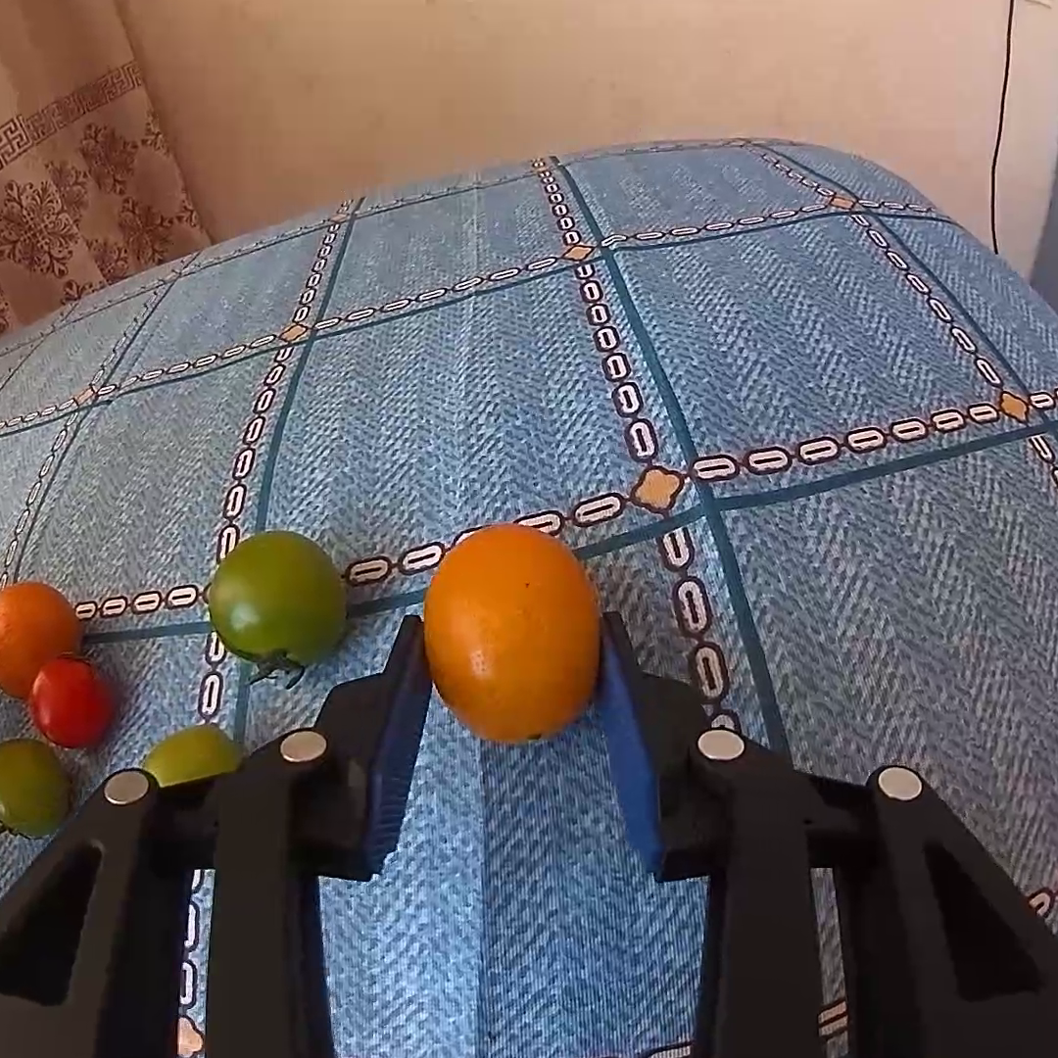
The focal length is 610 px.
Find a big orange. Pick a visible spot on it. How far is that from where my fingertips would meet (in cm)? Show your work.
Where the fingertips would meet: pixel (515, 644), depth: about 12.9 cm
Big orange: pixel (508, 602), depth: about 10.3 cm
Forward = object depth - fingertip depth = 10.3 - 12.9 = -2.6 cm
Right of the fingertips: about -0.1 cm
Down from the fingertips: about -1.5 cm
Distance = sqrt(forward^2 + right^2 + down^2) = sqrt((-2.6)^2 + (-0.1)^2 + (-1.5)^2) = 3.0 cm
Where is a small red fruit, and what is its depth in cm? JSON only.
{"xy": [68, 704], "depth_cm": 12.4}
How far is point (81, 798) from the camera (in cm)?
12.2
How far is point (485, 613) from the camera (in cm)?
10.3
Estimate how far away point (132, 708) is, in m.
0.140
